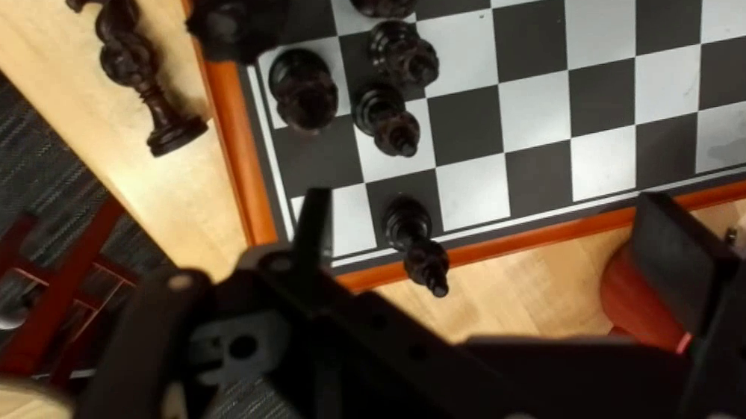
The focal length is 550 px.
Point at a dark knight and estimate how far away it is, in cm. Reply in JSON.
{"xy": [126, 63], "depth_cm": 25.0}
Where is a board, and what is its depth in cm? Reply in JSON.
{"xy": [537, 110], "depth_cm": 30.0}
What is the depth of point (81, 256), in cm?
95.7
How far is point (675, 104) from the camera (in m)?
0.312
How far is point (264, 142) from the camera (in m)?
0.282
